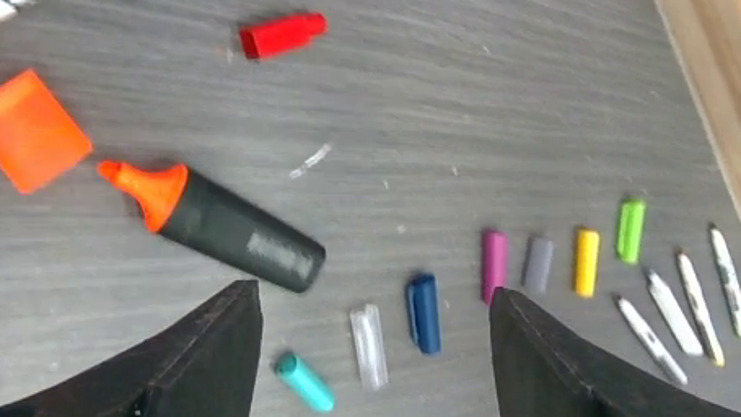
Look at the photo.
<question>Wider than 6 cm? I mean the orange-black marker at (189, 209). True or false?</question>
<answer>False</answer>
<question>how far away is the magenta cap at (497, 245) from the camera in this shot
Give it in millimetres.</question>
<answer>340 mm</answer>
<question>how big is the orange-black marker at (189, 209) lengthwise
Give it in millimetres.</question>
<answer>98 mm</answer>
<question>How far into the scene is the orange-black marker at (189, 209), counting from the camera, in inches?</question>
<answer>9.2 in</answer>
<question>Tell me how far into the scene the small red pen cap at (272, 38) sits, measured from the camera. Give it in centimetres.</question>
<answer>24.3 cm</answer>
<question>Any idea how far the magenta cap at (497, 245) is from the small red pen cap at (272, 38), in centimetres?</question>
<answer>16.3 cm</answer>
